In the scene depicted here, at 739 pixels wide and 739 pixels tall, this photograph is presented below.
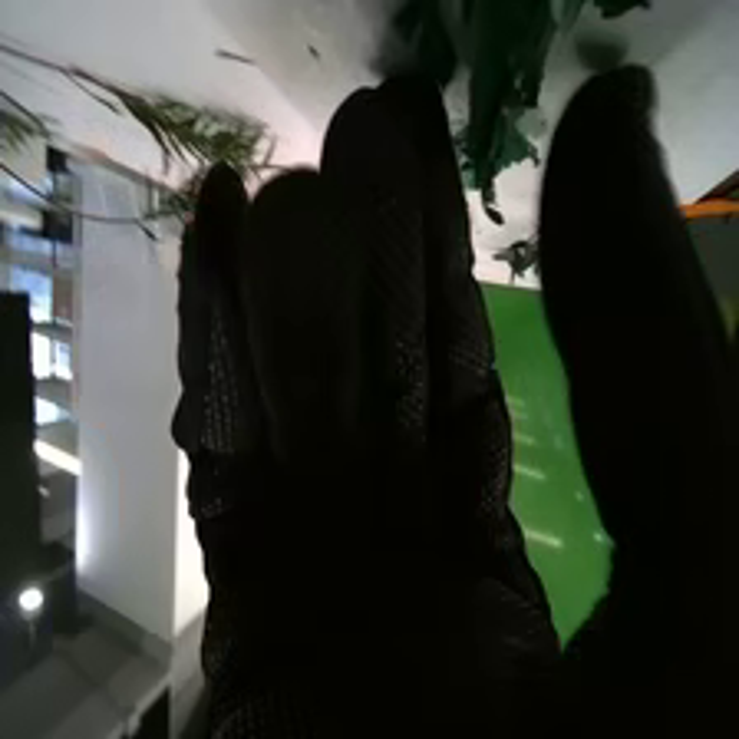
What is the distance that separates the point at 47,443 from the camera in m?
3.664

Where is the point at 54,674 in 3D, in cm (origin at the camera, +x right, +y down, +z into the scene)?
(-230.2, 125.3, 267.3)

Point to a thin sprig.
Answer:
(173, 123)

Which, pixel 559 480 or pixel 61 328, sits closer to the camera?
pixel 559 480

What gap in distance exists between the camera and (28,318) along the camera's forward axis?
79.7 centimetres

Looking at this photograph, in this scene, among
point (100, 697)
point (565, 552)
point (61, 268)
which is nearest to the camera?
point (565, 552)

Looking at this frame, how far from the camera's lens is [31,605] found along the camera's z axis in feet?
10.015

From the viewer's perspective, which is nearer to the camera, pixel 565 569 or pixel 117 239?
pixel 565 569

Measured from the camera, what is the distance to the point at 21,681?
8.552 feet

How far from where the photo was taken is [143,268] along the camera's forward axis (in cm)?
274.0

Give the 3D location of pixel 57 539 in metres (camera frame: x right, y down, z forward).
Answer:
(-2.924, 0.902, 3.424)

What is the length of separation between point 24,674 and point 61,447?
1.378 metres

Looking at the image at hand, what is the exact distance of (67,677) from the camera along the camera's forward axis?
2.661 m

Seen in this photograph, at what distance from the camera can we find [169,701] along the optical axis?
2825mm

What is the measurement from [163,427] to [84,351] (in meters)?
0.797

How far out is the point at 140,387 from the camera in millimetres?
2789

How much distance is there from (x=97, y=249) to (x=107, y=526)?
1220 mm

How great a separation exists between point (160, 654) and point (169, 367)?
1.252 meters
